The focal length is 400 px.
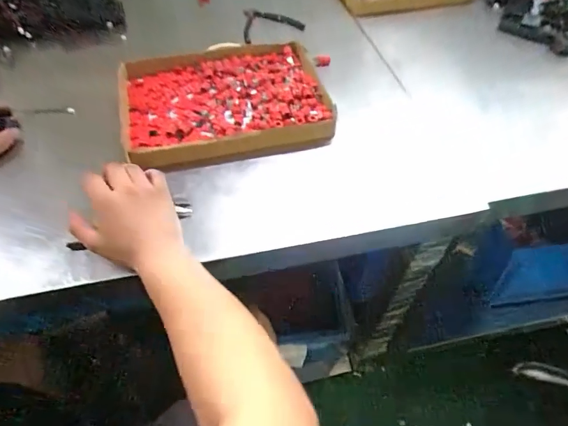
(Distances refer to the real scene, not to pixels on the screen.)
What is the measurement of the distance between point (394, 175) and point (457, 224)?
1.857 ft

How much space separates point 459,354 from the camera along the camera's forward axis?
1.126 m

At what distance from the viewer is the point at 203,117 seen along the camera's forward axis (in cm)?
63.2

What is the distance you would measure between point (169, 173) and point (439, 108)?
0.756m

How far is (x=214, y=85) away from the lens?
2.231 ft

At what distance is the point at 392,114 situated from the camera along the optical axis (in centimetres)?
96.8

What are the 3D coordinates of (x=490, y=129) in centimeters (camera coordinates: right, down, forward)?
(51.2, -20.7, 98.8)

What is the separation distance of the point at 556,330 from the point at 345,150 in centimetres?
72.7

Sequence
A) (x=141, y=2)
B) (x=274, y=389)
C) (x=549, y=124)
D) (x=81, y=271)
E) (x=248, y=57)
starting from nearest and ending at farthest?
(x=274, y=389), (x=81, y=271), (x=248, y=57), (x=549, y=124), (x=141, y=2)

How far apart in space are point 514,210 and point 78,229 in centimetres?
58.1

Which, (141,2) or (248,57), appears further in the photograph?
(141,2)

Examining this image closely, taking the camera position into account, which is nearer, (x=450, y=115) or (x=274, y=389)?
(x=274, y=389)

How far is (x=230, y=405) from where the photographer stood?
0.300 metres

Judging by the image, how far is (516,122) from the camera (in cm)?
95.2

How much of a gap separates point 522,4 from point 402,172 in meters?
0.456

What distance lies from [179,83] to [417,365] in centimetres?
94.5

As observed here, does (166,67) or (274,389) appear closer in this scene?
(274,389)

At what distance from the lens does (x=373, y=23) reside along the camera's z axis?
0.888 m

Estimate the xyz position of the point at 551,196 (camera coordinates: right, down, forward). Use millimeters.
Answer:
(375, -23, 560)

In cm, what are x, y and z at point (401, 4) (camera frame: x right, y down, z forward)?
(26.9, -47.9, 91.5)

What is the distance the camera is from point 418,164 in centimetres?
108.5

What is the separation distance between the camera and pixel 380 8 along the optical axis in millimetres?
928

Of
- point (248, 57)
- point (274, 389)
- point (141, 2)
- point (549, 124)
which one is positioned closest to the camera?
point (274, 389)
